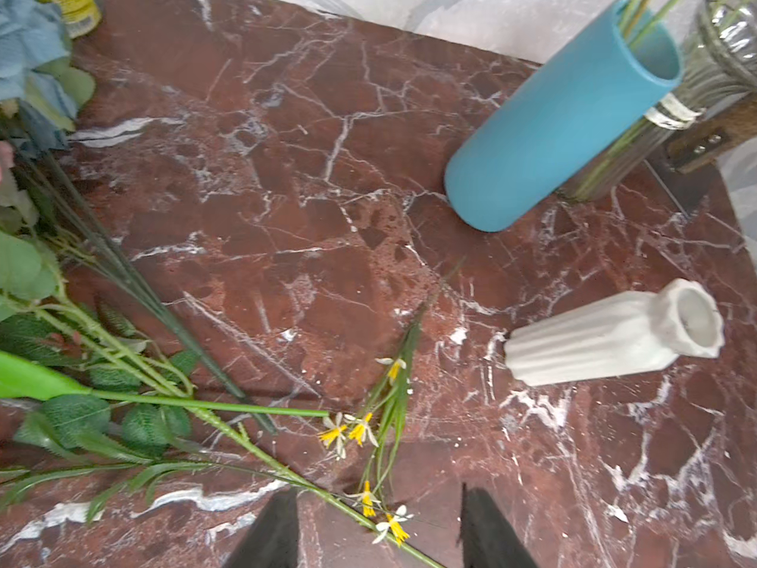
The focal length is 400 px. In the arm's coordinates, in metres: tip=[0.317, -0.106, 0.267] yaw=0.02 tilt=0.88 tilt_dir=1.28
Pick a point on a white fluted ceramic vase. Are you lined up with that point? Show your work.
White fluted ceramic vase: at (609, 334)
Where the gripper would land, going straight down: (269, 462)
Offset right in the image ≈ 0.234 m
Offset up in the image ≈ 0.087 m
Image right, in the arm's axes = (cos(yaw), sin(yaw)) = (cos(0.02), sin(0.02)) = (1.000, 0.020)
Image up, in the arm's axes = (-sin(yaw), cos(yaw)) = (-0.020, 1.000)
Move = offset right × image right + offset up × image up = 0.234 × (1.000, 0.020) + 0.087 × (-0.020, 1.000) = (0.232, 0.092) m
Target = tip + move = (0.317, -0.106) + (0.232, 0.092) = (0.549, -0.014) m
Length of the move = √(0.232² + 0.092²) = 0.250 m
Lined up (within 0.02 m)? 0.250 ≥ 0.02, so no
